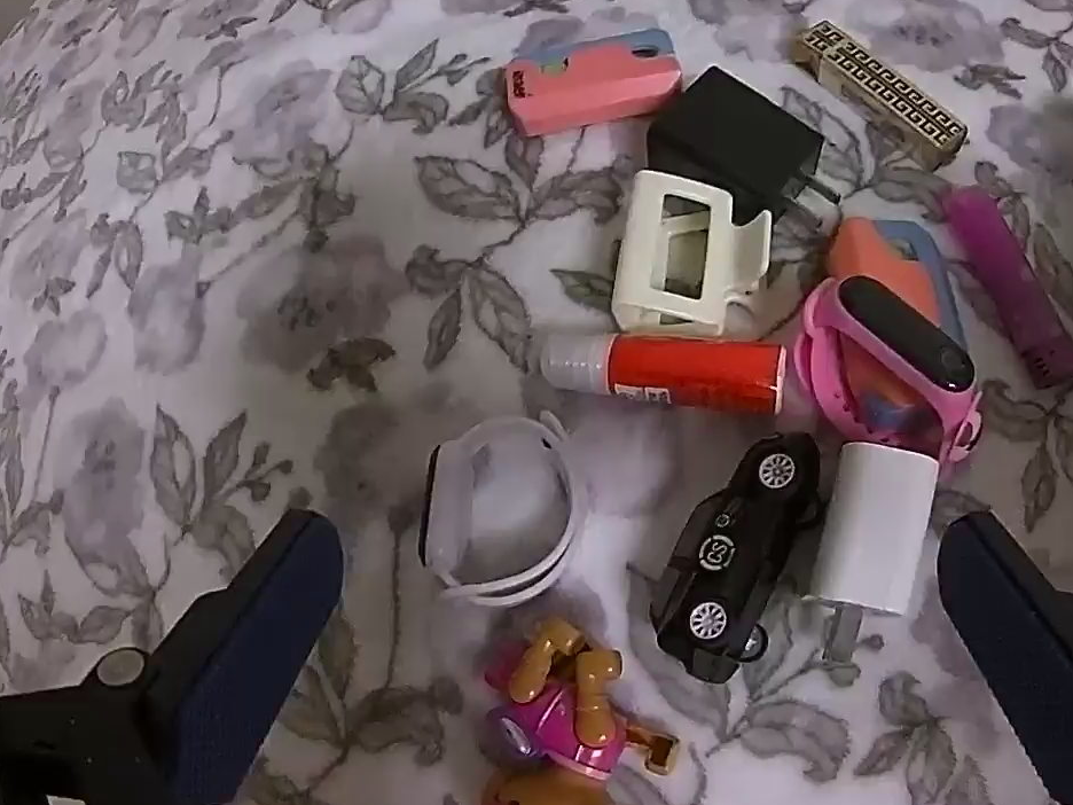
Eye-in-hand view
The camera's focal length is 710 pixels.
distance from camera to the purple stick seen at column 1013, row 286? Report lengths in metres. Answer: 0.225m.
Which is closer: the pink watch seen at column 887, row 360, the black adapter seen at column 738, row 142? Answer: The pink watch.
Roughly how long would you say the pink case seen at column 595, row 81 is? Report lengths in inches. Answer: 2.8in.
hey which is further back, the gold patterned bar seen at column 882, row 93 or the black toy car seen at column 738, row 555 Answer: The gold patterned bar.
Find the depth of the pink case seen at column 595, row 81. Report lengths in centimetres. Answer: 27.0cm.
